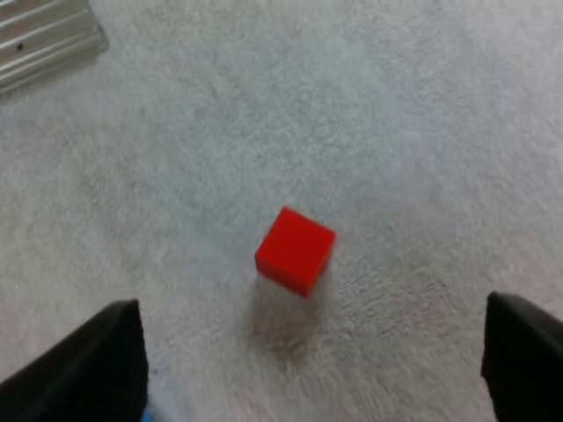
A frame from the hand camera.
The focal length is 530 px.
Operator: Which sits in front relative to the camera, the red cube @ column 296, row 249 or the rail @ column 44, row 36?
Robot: the red cube
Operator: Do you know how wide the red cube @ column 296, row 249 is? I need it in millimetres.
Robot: 41 millimetres
